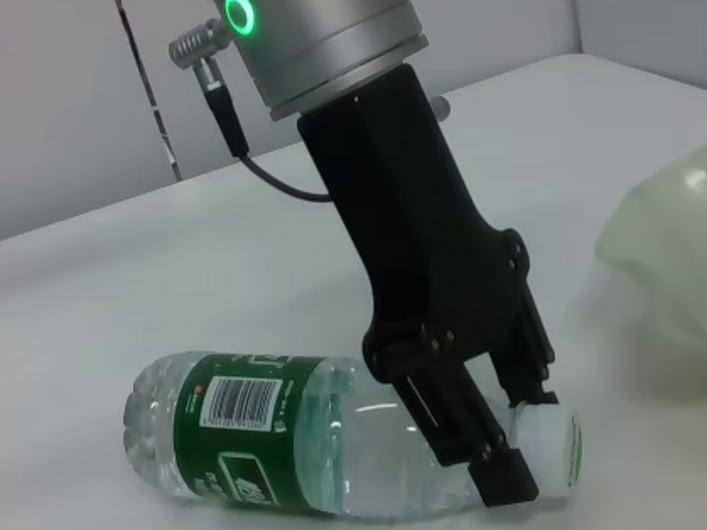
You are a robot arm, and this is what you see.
Input: From this vantage point, how far off is the bottle near 297,458?
[A] 1.068 m
[B] 0.626 m
[C] 0.367 m
[D] 1.822 m
Output: C
Input: How far is the spot at 453,194 from me, looking through this camera?
[A] 0.126 m
[B] 0.310 m
[C] 0.197 m
Output: B
Input: Could you check which is nearer to the camera, the spot at 341,284 or the spot at 684,421?
[A] the spot at 341,284
[B] the spot at 684,421
Output: B
